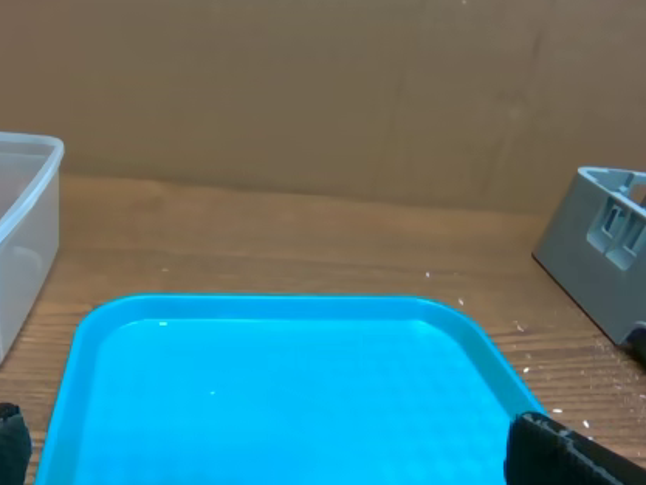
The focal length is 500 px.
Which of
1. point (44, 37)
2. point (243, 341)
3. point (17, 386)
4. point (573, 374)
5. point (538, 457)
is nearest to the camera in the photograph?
point (538, 457)

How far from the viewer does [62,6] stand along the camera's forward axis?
1.587ft

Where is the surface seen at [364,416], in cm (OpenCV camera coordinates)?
(2.6, 11.1, 32.3)

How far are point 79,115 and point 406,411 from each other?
1.505 ft

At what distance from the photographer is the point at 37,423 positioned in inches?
10.64

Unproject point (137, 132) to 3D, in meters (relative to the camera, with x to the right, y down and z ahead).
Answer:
(-0.212, -0.126, 0.558)

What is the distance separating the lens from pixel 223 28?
1.709 feet

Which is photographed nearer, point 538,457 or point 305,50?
point 538,457

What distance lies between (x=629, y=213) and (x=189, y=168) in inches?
17.59

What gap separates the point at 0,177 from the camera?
393mm

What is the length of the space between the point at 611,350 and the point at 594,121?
325 mm

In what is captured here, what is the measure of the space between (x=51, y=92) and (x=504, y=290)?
0.512m

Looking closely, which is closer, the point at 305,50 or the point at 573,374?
the point at 573,374

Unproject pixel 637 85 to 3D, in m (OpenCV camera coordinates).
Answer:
(0.368, -0.184, 0.635)

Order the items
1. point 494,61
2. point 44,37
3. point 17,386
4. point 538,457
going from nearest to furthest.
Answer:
point 538,457 → point 17,386 → point 44,37 → point 494,61

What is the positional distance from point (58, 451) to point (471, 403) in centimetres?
26.1

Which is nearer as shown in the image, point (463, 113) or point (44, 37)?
point (44, 37)

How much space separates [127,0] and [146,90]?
9.0cm

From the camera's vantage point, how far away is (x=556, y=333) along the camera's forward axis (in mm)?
453

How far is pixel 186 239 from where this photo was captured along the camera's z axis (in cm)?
48.3

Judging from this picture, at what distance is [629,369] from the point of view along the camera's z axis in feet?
1.400

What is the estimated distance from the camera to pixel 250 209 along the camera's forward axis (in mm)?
563

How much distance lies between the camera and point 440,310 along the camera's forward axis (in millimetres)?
420
